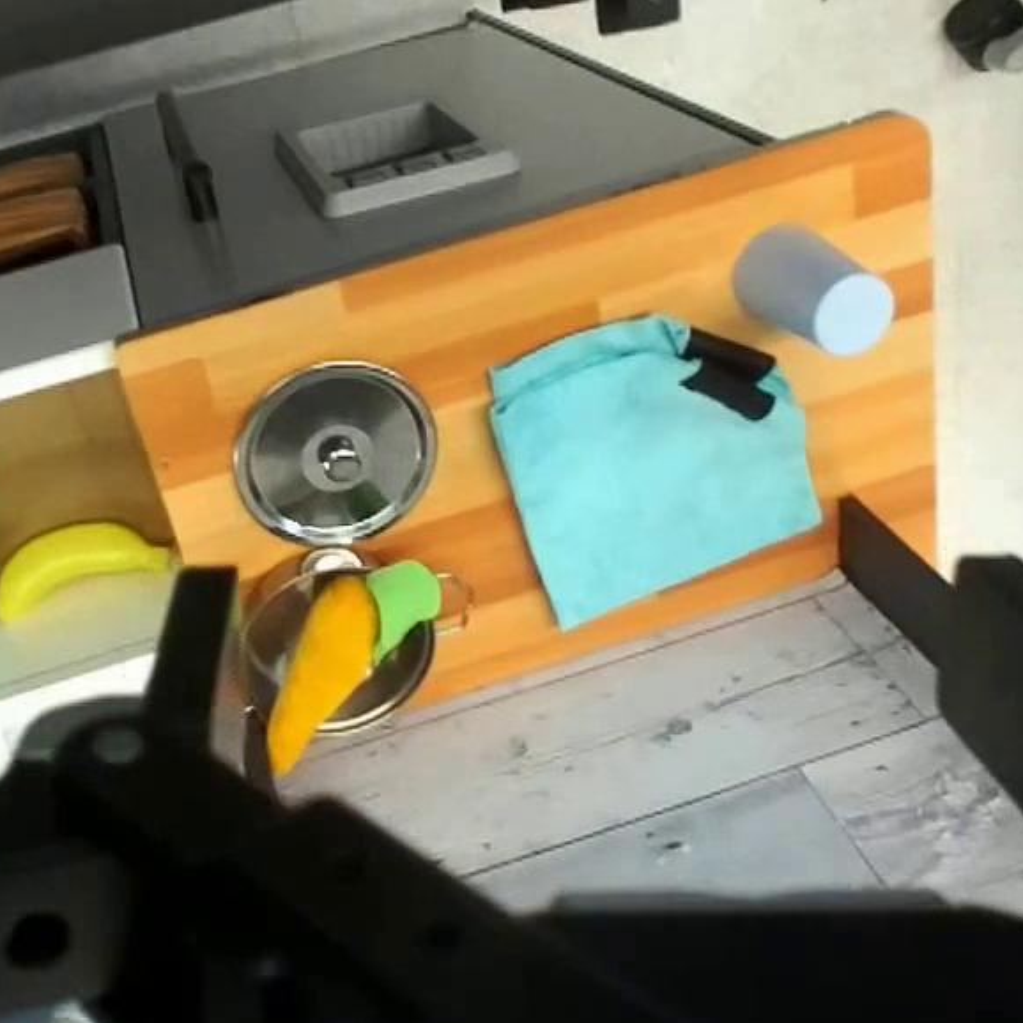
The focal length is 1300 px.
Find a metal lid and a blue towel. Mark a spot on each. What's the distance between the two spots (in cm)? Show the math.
Metal lid: at (337, 436), depth ≈ 62.4 cm
Blue towel: at (659, 480), depth ≈ 67.1 cm
Offset in the image plane ≈ 16.6 cm
Depth offset = 67.1 − 62.4 = 4.7 cm
Total distance = √(offset in the image plane² + depth offset²) = √(16.6² + 4.7²) = 17.3 cm
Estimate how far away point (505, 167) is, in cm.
69.9
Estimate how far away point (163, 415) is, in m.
0.600
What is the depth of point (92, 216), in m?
0.879
